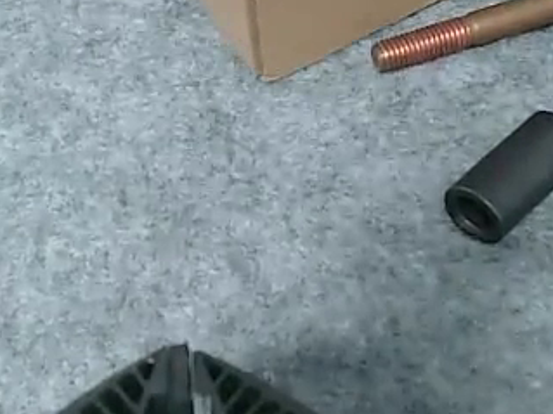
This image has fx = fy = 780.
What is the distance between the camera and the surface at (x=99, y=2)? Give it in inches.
10.1in
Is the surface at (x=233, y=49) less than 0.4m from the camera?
Yes
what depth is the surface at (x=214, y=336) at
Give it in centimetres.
19.2cm
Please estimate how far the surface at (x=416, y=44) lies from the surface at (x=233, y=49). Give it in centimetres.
5.5cm
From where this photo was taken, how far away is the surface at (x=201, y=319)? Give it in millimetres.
194mm
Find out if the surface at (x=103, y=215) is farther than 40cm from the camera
No
